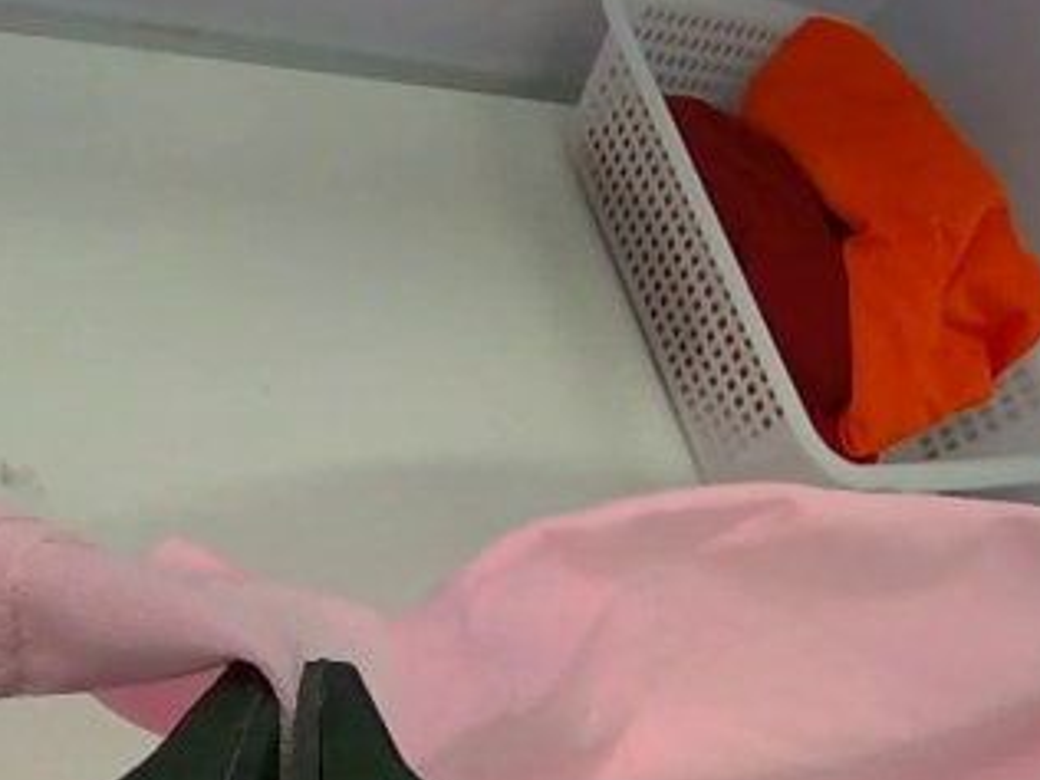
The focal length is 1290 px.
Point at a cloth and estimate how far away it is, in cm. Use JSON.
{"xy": [946, 287], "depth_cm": 76.3}
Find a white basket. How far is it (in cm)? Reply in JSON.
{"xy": [682, 37], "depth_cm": 80.7}
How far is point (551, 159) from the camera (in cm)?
82.1
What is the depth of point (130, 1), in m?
0.71
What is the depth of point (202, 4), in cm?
72.7
